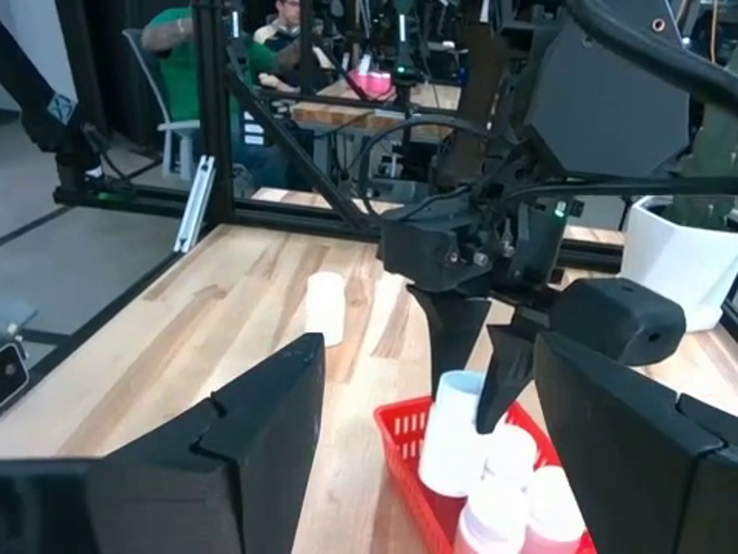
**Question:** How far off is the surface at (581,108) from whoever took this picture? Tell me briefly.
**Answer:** 0.187 meters, roughly.

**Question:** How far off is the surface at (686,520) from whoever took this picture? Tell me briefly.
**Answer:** 0.061 meters, roughly.

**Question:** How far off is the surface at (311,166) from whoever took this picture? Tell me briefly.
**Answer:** 0.741 meters, roughly.

